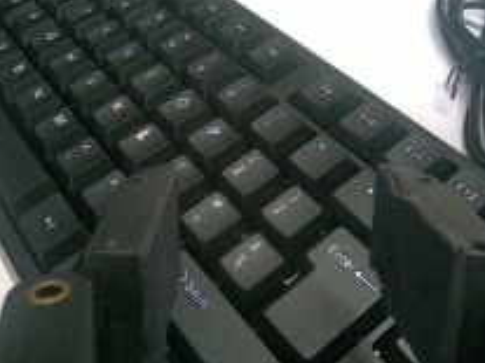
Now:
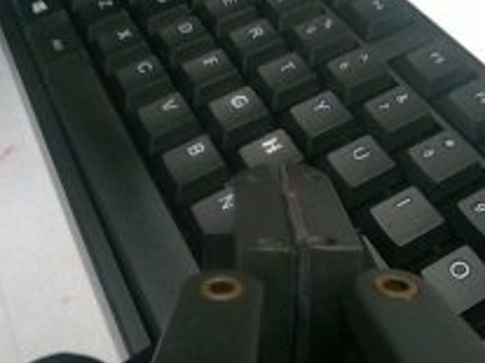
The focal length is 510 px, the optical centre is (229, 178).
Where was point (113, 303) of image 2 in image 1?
out of view
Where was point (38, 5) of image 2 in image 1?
out of view
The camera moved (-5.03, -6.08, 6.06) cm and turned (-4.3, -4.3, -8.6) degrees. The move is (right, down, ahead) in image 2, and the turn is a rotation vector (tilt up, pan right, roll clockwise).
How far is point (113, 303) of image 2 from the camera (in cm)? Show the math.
In image 1: out of view, so can't triangulate
Estimated depth ≈ 12.5 cm
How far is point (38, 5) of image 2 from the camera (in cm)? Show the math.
In image 1: out of view, so can't triangulate
Estimated depth ≈ 18.3 cm
